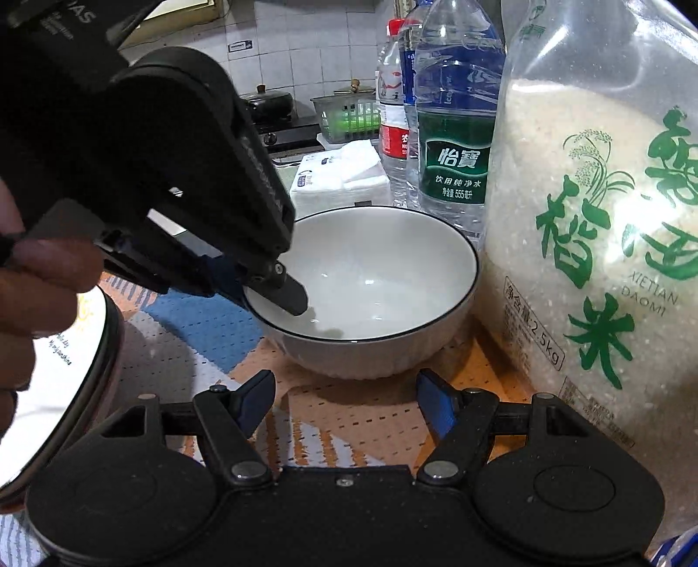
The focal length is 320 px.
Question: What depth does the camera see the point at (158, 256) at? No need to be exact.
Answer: Roughly 0.13 meters.

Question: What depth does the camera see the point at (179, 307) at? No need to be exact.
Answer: Roughly 0.24 meters.

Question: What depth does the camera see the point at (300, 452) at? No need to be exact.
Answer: Roughly 0.14 meters.

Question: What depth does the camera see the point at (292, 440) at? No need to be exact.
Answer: Roughly 0.14 meters.

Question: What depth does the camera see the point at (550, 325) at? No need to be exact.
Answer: Roughly 0.09 meters.

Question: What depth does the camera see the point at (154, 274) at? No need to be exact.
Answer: Roughly 0.13 meters.

